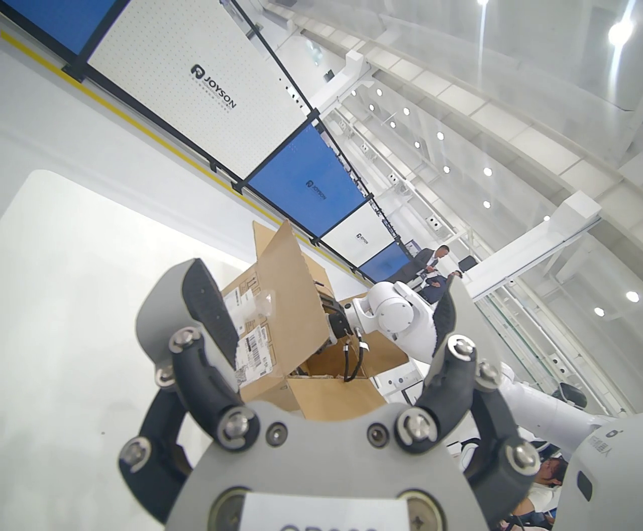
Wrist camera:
From where the picture was taken, the box at (286, 282) is about 0.39 m away.
Taking depth into account, the point at (493, 98) and the box at (286, 282) are 8.31 m apart.
In camera coordinates, the point at (417, 153) has a depth of 7.85 m.
The distance between the camera and the point at (223, 119) comes out to 2.12 m.
The point at (526, 262) is at a depth of 5.77 m.
Of the two, the point at (493, 98) and the point at (278, 65), the one nearest the camera is the point at (278, 65).
